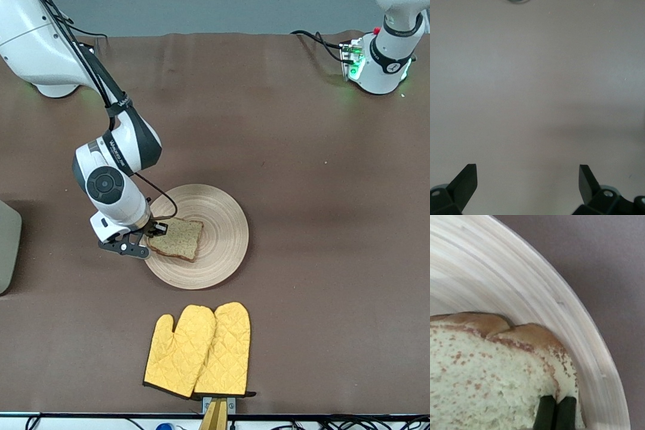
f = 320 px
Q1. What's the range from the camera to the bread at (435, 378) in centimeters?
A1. About 17.2 centimeters

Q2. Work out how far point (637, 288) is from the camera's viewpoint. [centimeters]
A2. About 18.2 centimeters

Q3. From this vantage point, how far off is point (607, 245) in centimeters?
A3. About 17.9 centimeters

